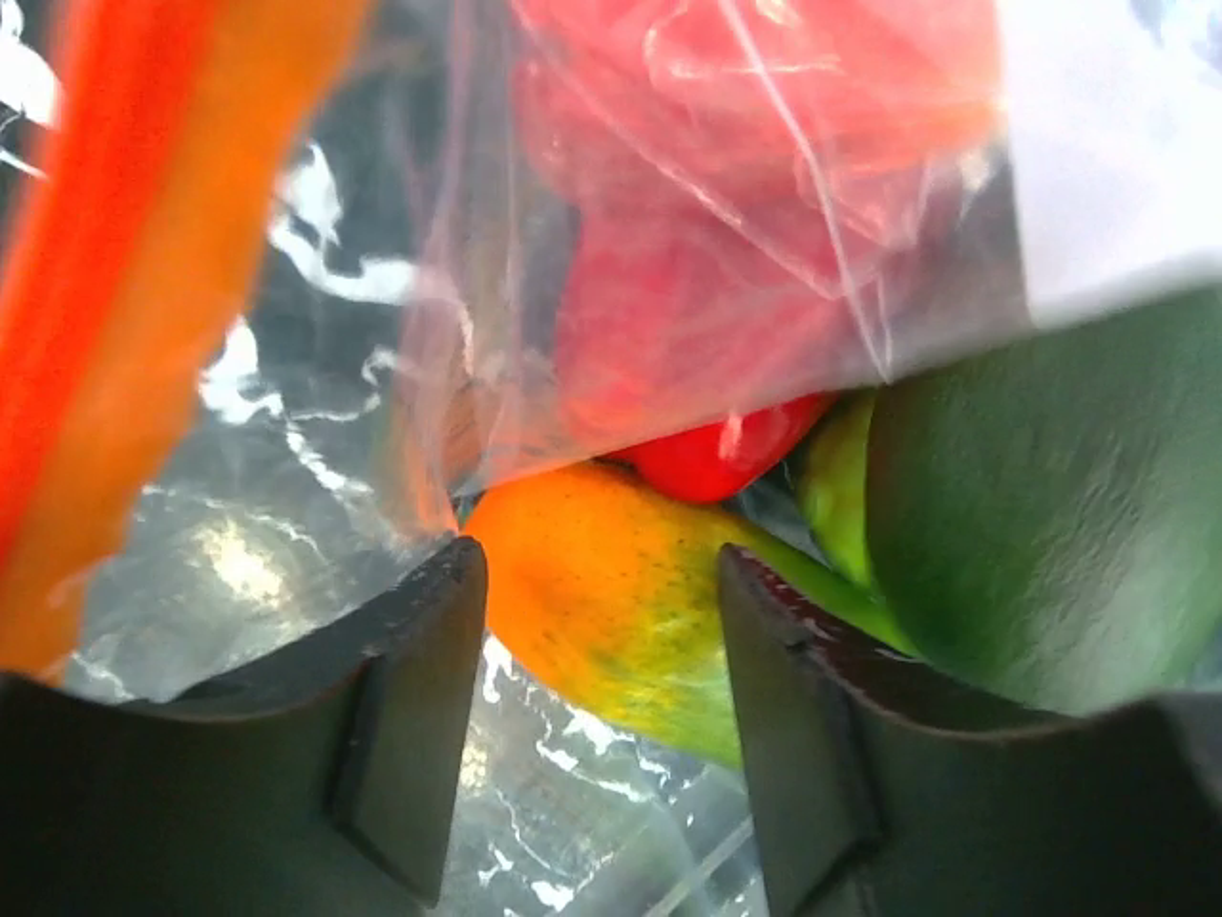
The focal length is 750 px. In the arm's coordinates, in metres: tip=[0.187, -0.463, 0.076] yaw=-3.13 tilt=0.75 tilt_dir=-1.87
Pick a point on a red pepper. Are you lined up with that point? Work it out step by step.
Red pepper: pixel (707, 463)
Where the gripper would land if lowered vertically: (593, 550)
Error right in the image ≈ 0.024 m
Error up in the image ≈ 0.019 m
Image right, in the arm's axes = (cos(yaw), sin(yaw)) = (cos(-3.13), sin(-3.13)) = (-1.000, -0.012)
Image up, in the arm's axes = (-sin(yaw), cos(yaw)) = (0.012, -1.000)
Move = error right * image right + error up * image up = 0.024 * (-1.000, -0.012) + 0.019 * (0.012, -1.000) = (-0.024, -0.019) m
New position = tip + move = (0.187, -0.463) + (-0.024, -0.019) = (0.163, -0.482) m
Length of the move = sqrt((-0.024)^2 + (-0.019)^2) = 0.031 m
Lined up (within 0.02 m)? 0.031 >= 0.02, so no
